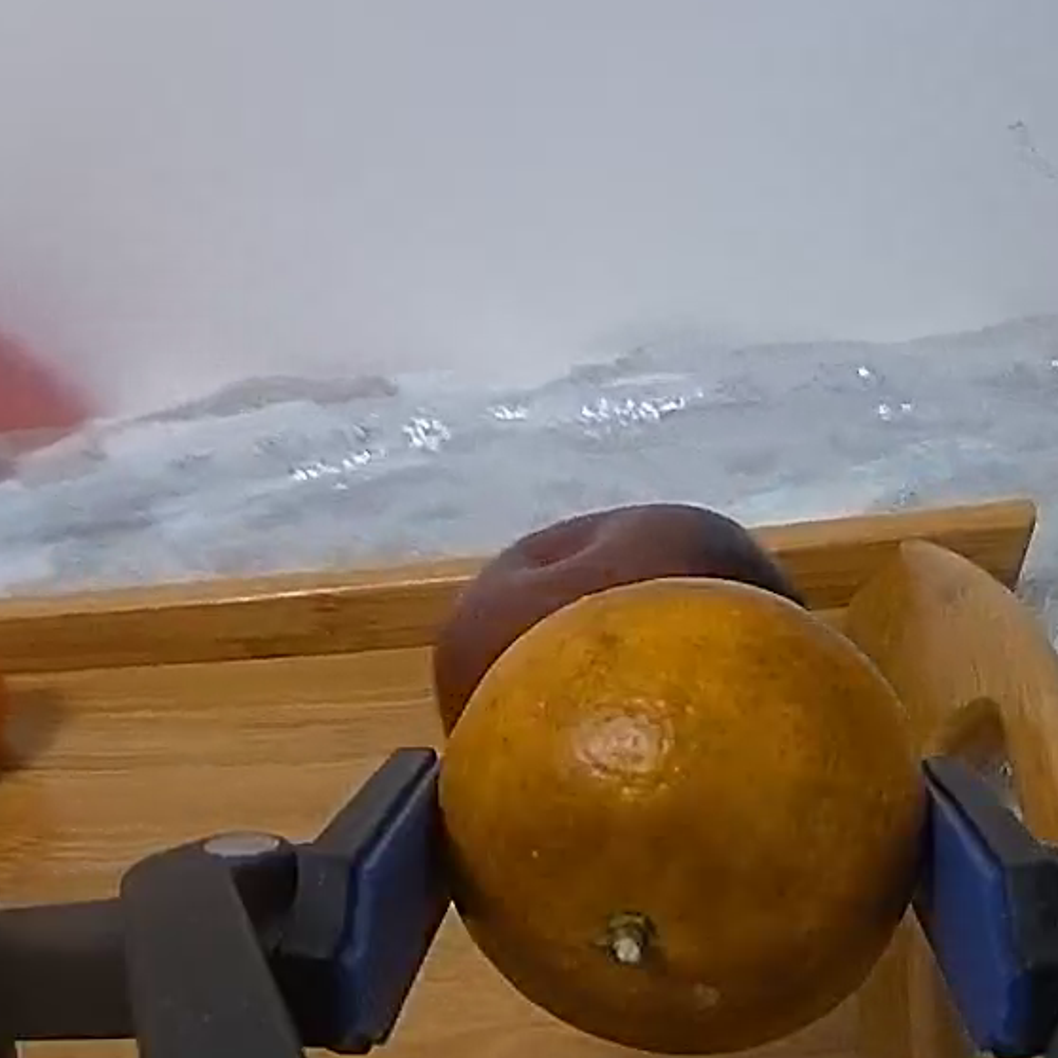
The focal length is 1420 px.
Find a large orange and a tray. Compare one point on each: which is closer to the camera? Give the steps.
Large orange: pixel (681, 782), depth ≈ 11.4 cm
Tray: pixel (207, 704), depth ≈ 30.1 cm
Depths: 11.4 < 30.1
Answer: large orange
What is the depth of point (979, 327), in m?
0.62
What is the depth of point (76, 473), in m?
0.54
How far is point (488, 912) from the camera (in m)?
0.12
